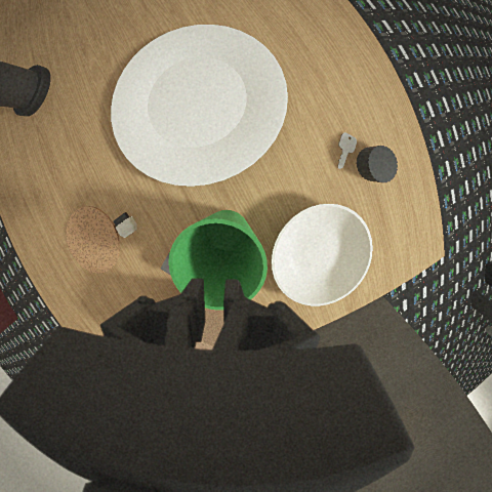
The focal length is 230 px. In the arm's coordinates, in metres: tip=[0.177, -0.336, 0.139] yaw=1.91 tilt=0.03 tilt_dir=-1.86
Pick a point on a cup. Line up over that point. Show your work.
Cup: pixel (218, 256)
Where the gripper would land: (231, 226)
Gap right in the picture ≈ -0.012 m
Gap up in the picture ≈ -0.032 m
Picture right, in the arm's axes = (cos(yaw), sin(yaw)) = (cos(1.91), sin(1.91)) = (-0.333, 0.943)
Picture up, in the arm's axes = (-sin(yaw), cos(yaw)) = (-0.943, -0.333)
Move = gap right · picture right + gap up · picture up = -0.012 · (-0.333, 0.943) + (-0.032) · (-0.943, -0.333) = (0.034, -0.001) m
Goal = tip + move = (0.177, -0.336) + (0.034, -0.001) = (0.211, -0.337) m
Length of the move = √(0.034² + (-0.001)²) = 0.034 m
Lined up before the move (within 0.02 m)? 0.034 ≥ 0.02, so no
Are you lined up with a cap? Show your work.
Cap: pixel (377, 164)
Where the gripper would land: (231, 226)
Gap right in the picture ≈ 0.165 m
Gap up in the picture ≈ 0.086 m
Picture right, in the arm's axes = (cos(yaw), sin(yaw)) = (cos(1.91), sin(1.91)) = (-0.333, 0.943)
Picture up, in the arm's axes = (-sin(yaw), cos(yaw)) = (-0.943, -0.333)
Move = gap right · picture right + gap up · picture up = 0.165 · (-0.333, 0.943) + 0.086 · (-0.943, -0.333) = (-0.136, 0.127) m
Goal = tip + move = (0.177, -0.336) + (-0.136, 0.127) = (0.041, -0.209) m
Length of the move = √((-0.136)² + 0.127²) = 0.186 m
Lined up (within 0.02 m)? 0.186 ≥ 0.02, so no
